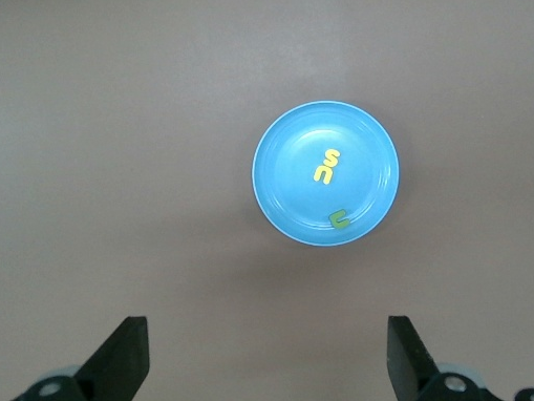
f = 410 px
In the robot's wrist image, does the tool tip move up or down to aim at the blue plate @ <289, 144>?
Up.
